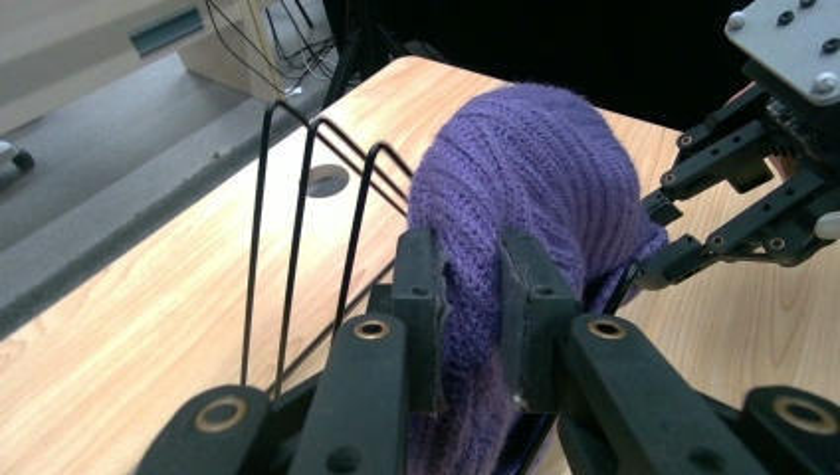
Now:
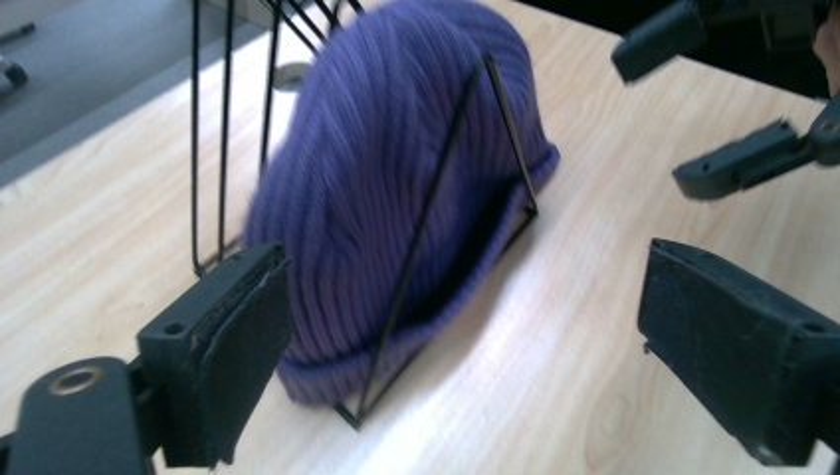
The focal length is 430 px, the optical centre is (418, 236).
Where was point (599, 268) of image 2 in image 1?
hidden
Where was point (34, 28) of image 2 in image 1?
[43, 117]
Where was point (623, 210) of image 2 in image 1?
[690, 317]
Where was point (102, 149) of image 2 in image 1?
[130, 271]
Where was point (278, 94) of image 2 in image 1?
[310, 200]
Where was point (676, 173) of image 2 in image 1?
moved
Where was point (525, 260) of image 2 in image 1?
hidden
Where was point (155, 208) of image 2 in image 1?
[191, 340]
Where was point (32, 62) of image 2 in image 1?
[40, 147]
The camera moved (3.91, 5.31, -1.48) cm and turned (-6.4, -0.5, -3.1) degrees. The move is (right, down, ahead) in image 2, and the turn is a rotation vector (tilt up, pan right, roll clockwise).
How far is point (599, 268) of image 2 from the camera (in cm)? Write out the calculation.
Same point in image 1: hidden, so can't triangulate
Estimated depth ≈ 29.1 cm
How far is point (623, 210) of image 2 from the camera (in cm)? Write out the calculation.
Same point in image 1: (690, 317)
Lens distortion: small
Without the rotation = (690, 317) rotated by (6.4, 0.5, 3.1) degrees = (687, 283)
Shift in y = 283 − 210 = 73 px
Pixels from centre = 283 − 236 = 47 px
Depth = (focal length × move down − pixels from centre × move ahead) ÷ shift = (430 × 5.31 − 47 × (-1.48)) ÷ 73 = (2283.3 − (-69.56)) ÷ 73 = 2352.86 ÷ 73 = 32.2 cm
